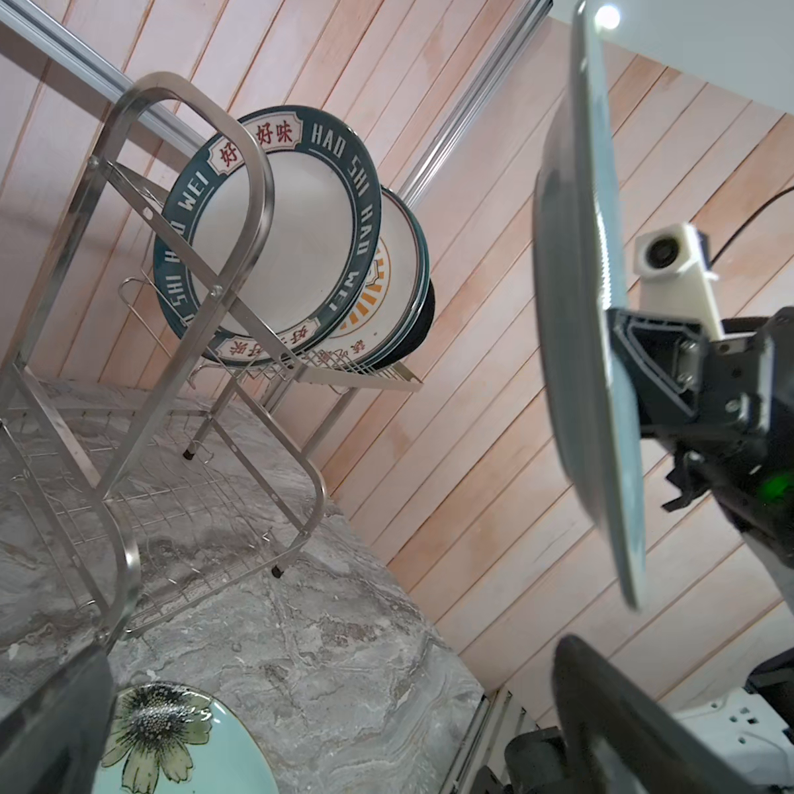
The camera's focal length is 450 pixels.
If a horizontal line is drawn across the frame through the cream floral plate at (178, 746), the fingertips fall above it.
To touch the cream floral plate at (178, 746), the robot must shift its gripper 128 mm left, 318 mm down and 150 mm forward.
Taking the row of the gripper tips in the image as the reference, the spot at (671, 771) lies below it.
